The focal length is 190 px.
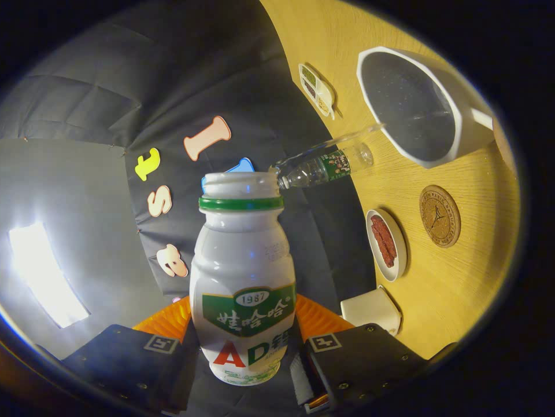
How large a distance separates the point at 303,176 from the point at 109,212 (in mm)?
1179

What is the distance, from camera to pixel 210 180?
0.08m

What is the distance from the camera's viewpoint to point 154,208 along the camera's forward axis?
945 mm

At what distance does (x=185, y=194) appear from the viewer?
886mm

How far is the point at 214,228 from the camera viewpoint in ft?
0.25

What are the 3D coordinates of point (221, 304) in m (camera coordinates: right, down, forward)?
(-0.023, 0.048, 0.070)

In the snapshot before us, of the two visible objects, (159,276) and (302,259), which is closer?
(302,259)

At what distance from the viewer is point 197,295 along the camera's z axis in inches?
2.89

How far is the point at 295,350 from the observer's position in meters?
0.07

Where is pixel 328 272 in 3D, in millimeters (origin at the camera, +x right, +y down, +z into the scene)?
(221, 298, 730)

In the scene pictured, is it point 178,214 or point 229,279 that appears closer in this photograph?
point 229,279

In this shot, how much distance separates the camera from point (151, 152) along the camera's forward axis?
87.7 cm

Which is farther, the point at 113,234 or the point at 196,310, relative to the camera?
the point at 113,234

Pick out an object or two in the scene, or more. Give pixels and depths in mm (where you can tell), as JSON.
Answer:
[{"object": "wooden table", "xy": [461, 289]}, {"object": "small white block", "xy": [372, 309], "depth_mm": 371}, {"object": "small white dish", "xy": [388, 244], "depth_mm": 332}, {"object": "round brown coaster", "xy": [439, 216]}, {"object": "small white tray", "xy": [317, 90], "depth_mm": 376}, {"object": "clear plastic bottle", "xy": [326, 165]}]

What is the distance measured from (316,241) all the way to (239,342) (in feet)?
2.29

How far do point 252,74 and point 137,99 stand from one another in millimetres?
586

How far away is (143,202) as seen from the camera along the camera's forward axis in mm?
960

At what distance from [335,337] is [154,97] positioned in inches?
42.46
